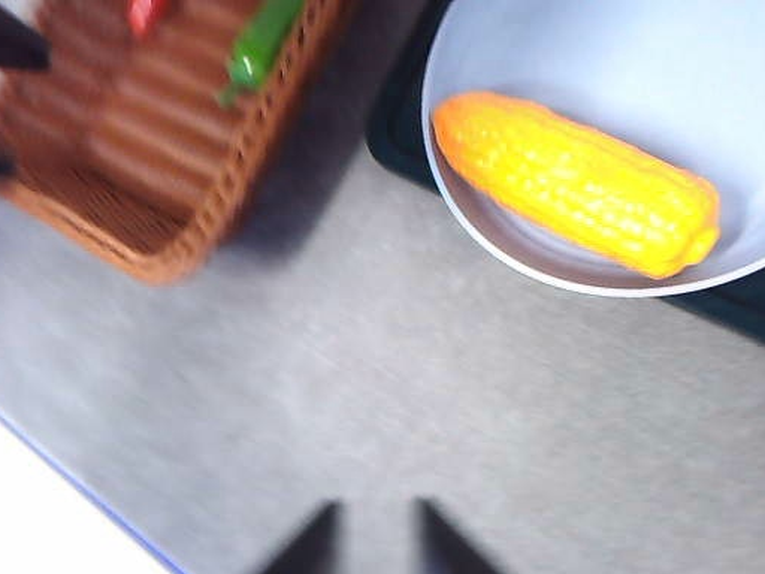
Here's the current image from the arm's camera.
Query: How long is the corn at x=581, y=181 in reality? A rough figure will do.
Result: 0.14 metres
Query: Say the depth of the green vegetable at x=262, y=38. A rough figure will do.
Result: 0.36 metres
